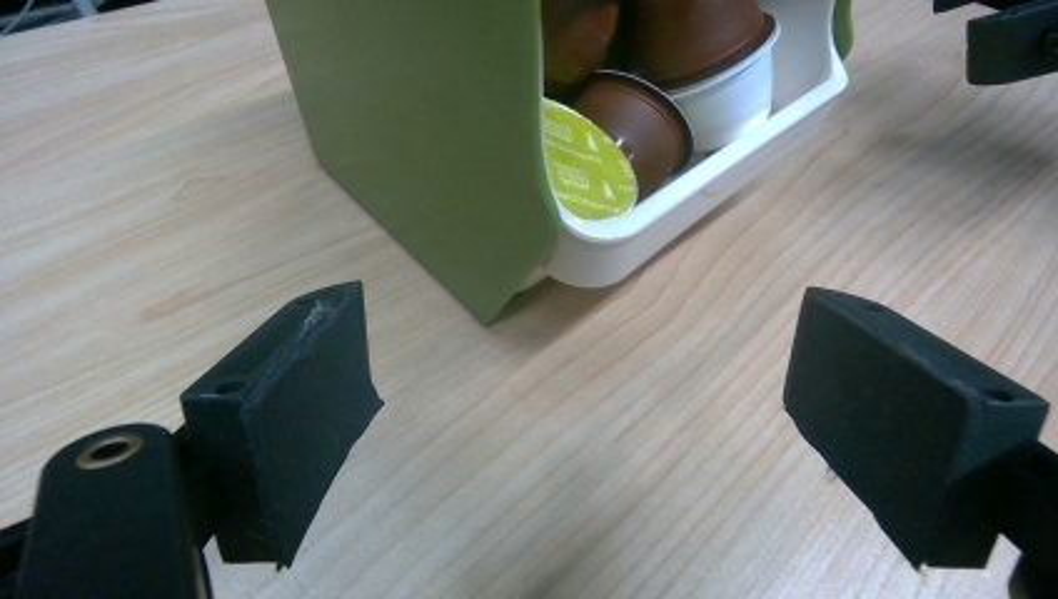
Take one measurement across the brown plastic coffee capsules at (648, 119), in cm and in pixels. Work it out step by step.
Real size ~ 2.3 cm
Edge pixels: (617, 141), (671, 104)
Size in pixels = sqrt((671 - 617)**2 + (141 - 104)**2) = 65 px
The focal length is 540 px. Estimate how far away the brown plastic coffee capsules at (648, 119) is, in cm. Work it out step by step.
Depth = focal length * real size / size in pixels = 540 * 2.3 / 65 = 19.1 cm
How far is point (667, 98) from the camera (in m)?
0.180
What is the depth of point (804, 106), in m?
0.170
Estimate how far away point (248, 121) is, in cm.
25.5
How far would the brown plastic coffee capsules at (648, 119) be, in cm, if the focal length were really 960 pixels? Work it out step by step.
Depth = focal length * real size / size in pixels = 960 * 2.3 / 65 = 34.0 cm
